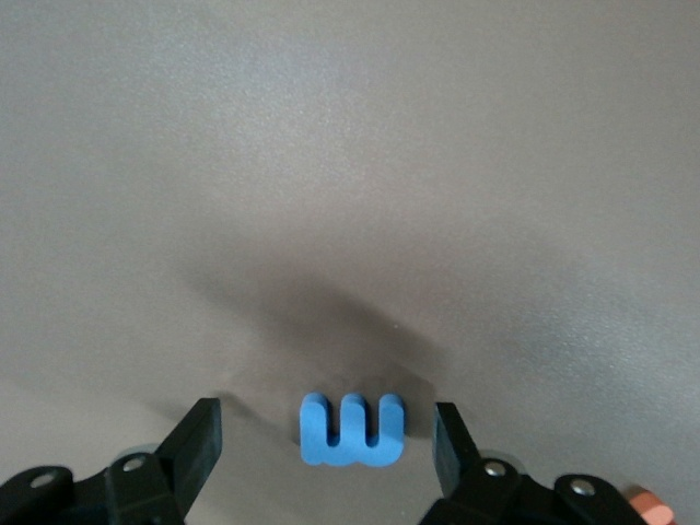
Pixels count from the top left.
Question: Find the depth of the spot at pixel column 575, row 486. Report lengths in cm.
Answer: Roughly 10.0 cm.

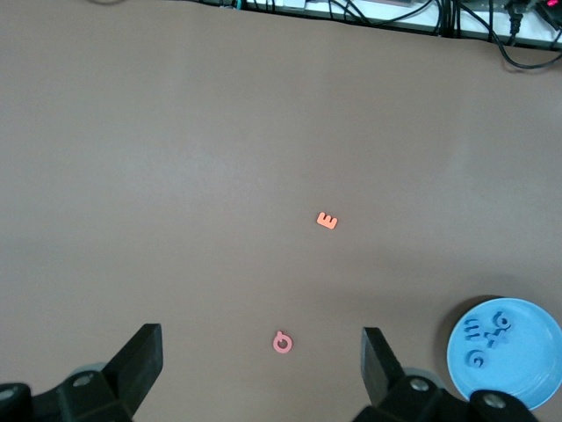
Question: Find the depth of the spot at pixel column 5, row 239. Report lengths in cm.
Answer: Roughly 62.3 cm.

